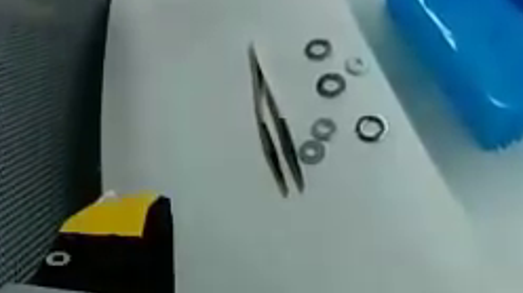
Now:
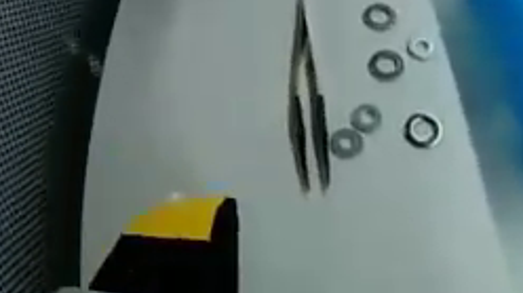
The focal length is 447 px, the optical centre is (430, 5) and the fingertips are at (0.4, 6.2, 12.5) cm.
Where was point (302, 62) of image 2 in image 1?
[262, 96]
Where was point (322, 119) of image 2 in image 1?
[288, 137]
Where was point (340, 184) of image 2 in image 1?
[312, 185]
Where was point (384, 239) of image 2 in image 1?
[357, 220]
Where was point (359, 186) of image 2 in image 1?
[328, 184]
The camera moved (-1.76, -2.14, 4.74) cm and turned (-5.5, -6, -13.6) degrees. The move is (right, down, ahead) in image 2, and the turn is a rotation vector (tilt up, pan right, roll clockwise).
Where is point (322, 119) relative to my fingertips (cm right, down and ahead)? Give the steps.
Same point in image 1: (288, 137)
Lens distortion: noticeable, but triangulation still works here
Without the rotation = (288, 137) rotated by (5.5, 6, 13.6) degrees = (319, 59)
Disparity in y = 59 - 119 = -60 px
Pixels from centre = 59 - 5 = 54 px
Depth = (focal length * move down - pixels from centre * move ahead) / disparity = (447 * (-2.14) - 54 * 4.74) / (-60) = (-956.58 - 255.96) / (-60) = -1212.54 / (-60) = 20.2 cm
Right of the camera: about -5.1 cm
Down from the camera: about 5.4 cm
From the fingertips = (right, down, depth) - fingertips = (-5.1, 5.4, 20.2) - (0.4, 6.2, 12.5) = (-5.5, -0.8, 7.7) cm
Between the fingers? no
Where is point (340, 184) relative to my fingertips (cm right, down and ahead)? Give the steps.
Same point in image 1: (312, 185)
Lens distortion: noticeable, but triangulation still works here
Without the rotation = (312, 185) rotated by (5.5, 6, 13.6) degrees = (332, 108)
Disparity in y = 108 - 184 = -76 px
Pixels from centre = 108 - 5 = 103 px
Depth = (focal length * move down - pixels from centre * move ahead) / disparity = (447 * (-2.14) - 103 * 4.74) / (-76) = (-956.58 - 488.22) / (-76) = -1444.8 / (-76) = 19.0 cm
Right of the camera: about -4.1 cm
Down from the camera: about 8.2 cm
From the fingertips = (right, down, depth) - fingertips = (-4.1, 8.2, 19.0) - (0.4, 6.2, 12.5) = (-4.5, 2.0, 6.5) cm
Between the fingers? no
